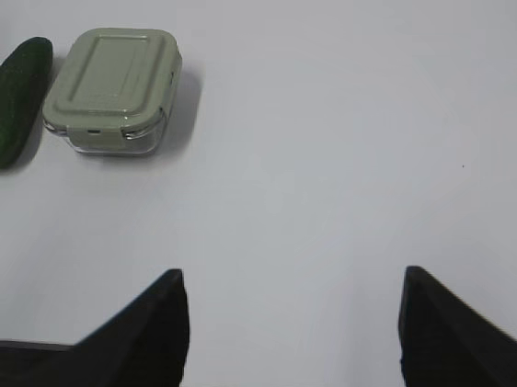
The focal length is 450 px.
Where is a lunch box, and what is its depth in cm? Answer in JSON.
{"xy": [115, 89], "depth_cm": 41.3}
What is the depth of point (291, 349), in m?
0.34
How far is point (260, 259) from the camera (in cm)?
38.0
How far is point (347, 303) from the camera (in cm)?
35.9
